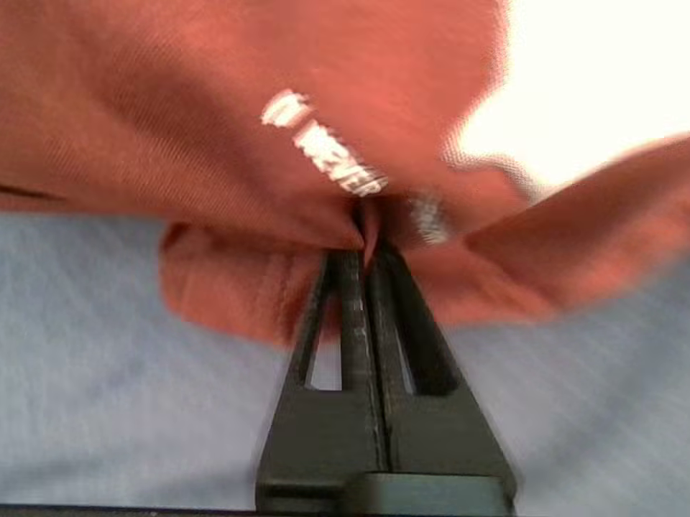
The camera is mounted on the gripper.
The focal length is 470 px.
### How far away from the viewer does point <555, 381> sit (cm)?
Close to 14.5 cm.

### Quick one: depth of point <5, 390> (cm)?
I'd estimate 13.9 cm.

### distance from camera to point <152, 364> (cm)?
Depth: 14.2 cm.

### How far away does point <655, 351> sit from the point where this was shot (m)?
About 0.146 m.

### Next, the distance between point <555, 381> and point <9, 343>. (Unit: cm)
It's about 16.9 cm.

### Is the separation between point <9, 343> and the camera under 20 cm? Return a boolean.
true

